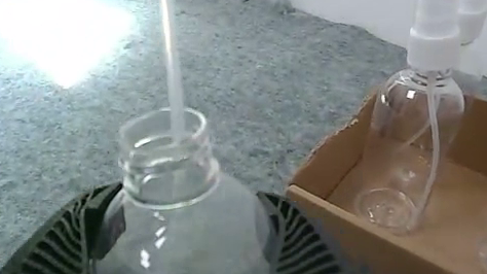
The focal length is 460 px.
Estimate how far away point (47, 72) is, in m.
0.423
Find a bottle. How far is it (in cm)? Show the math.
Location: (182, 266)
Opposite edges: (101, 229), (269, 229)
Span in pixels = 269 - 101 = 168 px
Physical span: about 3.9 cm
Distance = focal length * physical span / span in pixels = 460 * 3.9 / 168 = 10.7 cm
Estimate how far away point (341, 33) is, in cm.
53.8
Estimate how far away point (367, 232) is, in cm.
23.2
